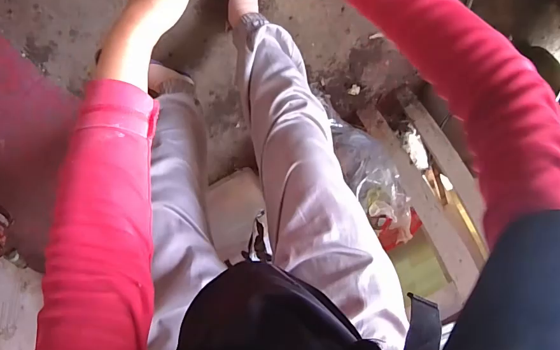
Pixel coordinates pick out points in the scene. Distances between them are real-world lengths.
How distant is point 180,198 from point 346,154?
0.54 meters

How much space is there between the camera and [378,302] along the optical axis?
46.7 cm

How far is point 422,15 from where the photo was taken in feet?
0.95

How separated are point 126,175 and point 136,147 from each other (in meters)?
0.03

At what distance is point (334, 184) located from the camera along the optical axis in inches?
21.90

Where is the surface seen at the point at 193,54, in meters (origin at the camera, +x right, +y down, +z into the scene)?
(-0.209, -0.291, 0.904)

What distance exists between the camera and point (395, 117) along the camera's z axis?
127.5 centimetres

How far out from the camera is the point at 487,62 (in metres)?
0.28

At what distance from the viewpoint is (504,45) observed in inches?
10.86

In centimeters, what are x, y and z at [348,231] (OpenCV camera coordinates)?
(9.1, 7.6, 51.3)

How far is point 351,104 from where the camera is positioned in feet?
3.86

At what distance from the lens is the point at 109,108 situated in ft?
0.97

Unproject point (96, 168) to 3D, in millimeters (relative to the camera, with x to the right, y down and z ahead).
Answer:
(-141, -2, 281)

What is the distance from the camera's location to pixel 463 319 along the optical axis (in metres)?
0.24
